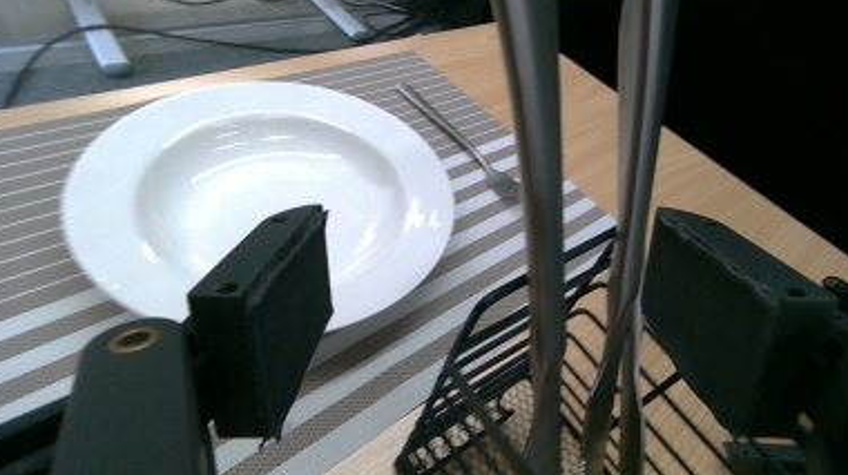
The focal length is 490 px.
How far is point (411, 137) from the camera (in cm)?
34.2
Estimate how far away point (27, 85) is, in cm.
123.7
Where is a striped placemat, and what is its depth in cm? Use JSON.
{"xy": [367, 384], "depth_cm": 25.3}
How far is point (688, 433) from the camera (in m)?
0.277
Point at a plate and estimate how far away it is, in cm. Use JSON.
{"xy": [233, 152], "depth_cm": 32.2}
